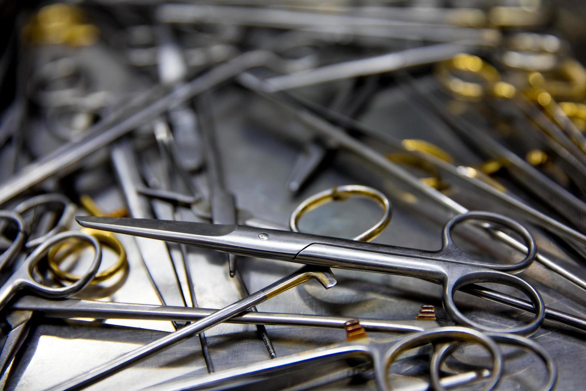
1. Along the viewing direction, how far away is the surgical scissors at 354,253? [mm] Digits only.
197
2. Find the bigger object: the scissors finger ring at 345,195 or the surgical scissors at 354,253.
surgical scissors
